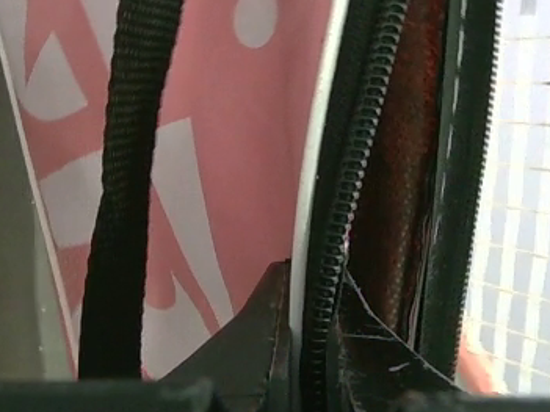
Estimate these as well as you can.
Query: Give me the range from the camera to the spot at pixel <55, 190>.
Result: 24.7 cm.
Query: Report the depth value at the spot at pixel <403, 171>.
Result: 13.1 cm.
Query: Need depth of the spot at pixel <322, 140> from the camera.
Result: 10.3 cm.
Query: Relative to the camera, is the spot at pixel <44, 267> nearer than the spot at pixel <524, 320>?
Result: Yep.
